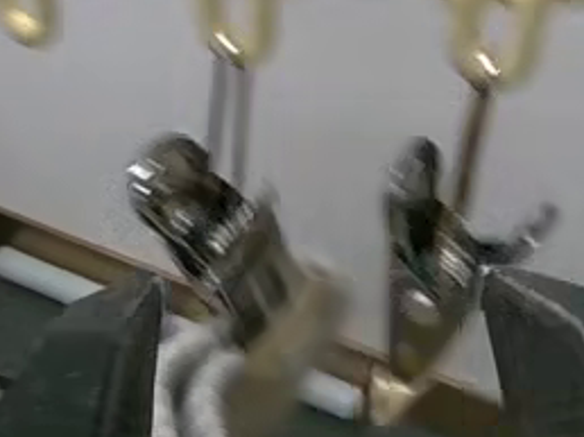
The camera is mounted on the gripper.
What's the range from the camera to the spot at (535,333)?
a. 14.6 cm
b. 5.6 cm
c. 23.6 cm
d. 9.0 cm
d
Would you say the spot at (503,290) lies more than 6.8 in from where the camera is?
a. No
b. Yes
a
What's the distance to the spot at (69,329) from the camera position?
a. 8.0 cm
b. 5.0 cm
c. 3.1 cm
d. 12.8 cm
a
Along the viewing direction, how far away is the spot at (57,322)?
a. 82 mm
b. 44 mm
a
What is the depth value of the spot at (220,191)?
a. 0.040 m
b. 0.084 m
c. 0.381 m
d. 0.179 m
d
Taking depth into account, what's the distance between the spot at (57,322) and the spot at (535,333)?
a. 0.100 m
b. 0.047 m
b
